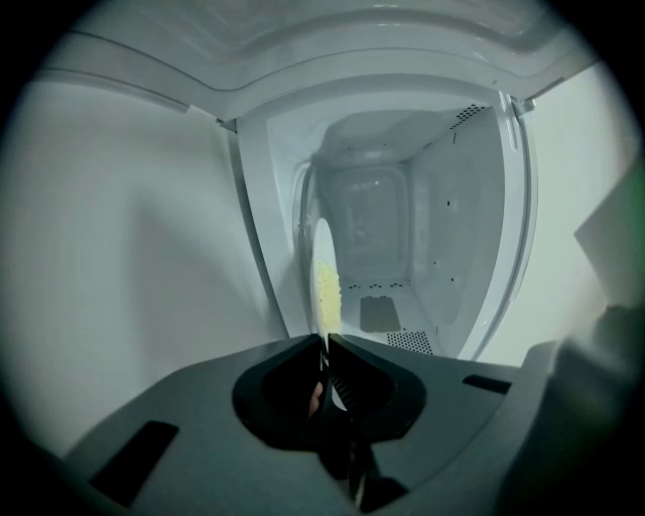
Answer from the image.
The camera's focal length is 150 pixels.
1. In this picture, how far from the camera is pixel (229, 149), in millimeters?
108mm
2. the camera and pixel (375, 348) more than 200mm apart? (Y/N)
N
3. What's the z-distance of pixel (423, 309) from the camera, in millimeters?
251mm
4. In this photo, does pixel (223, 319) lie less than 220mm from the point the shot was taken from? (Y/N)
Y
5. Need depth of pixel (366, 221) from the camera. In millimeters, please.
327mm
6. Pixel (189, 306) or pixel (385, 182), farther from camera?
Pixel (385, 182)
